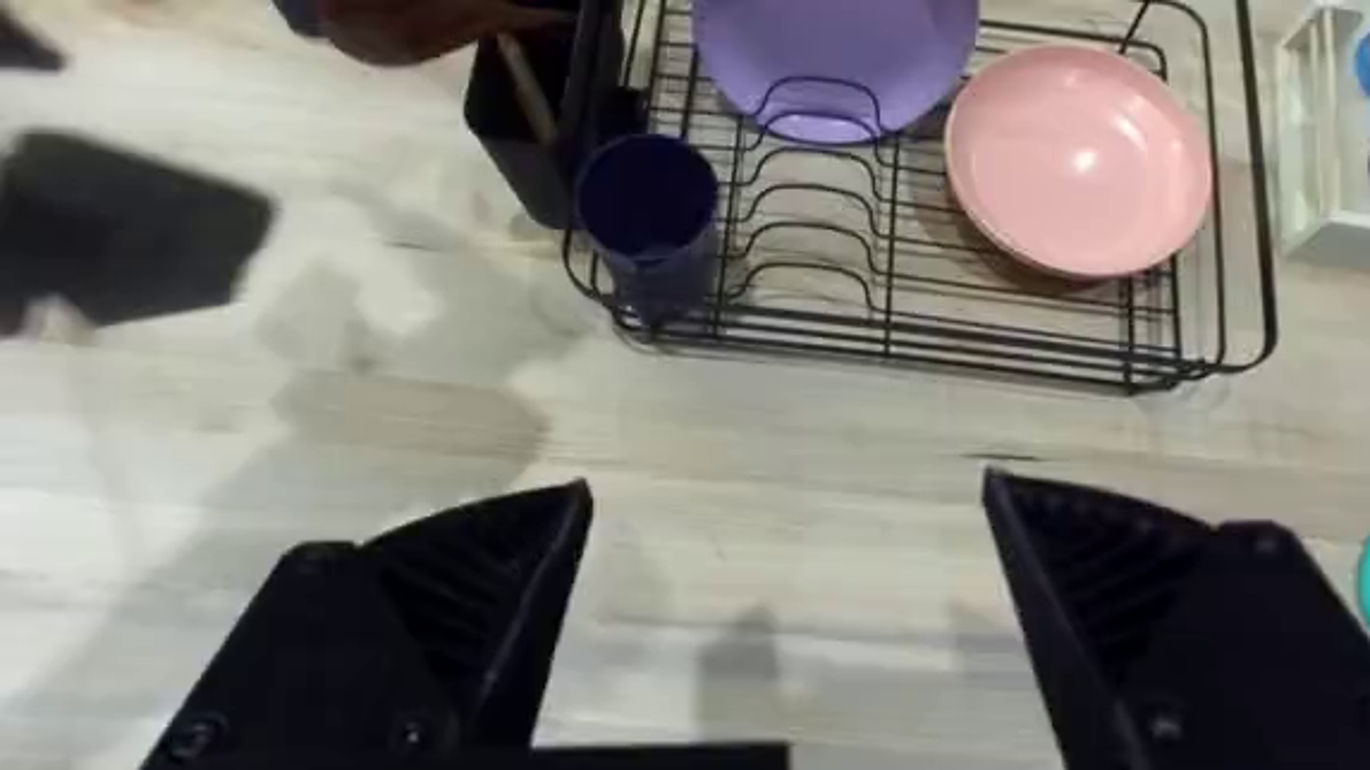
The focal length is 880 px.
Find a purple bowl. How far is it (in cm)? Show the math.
Location: (838, 68)
Endpoints: (706, 71), (962, 71)
Size in the image = 962 - 706 = 256 px
Physical size ≈ 16.5 cm
Distance from the camera = focal length × physical size / size in the image = 880 × 16.5 / 256 = 56.7 cm
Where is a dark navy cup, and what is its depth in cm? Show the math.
Location: (646, 192)
Endpoints: (618, 139), (698, 305)
Size in the image = √((698 - 618)² + (305 - 139)²) = 184 px
Physical size ≈ 10.9 cm
Distance from the camera = focal length × physical size / size in the image = 880 × 10.9 / 184 = 52.1 cm
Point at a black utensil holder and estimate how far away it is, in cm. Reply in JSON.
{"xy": [570, 51], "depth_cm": 50.3}
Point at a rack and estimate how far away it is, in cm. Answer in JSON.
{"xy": [864, 276], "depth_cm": 58.1}
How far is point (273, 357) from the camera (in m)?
0.540
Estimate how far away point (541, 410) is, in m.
0.541
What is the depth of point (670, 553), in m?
0.520
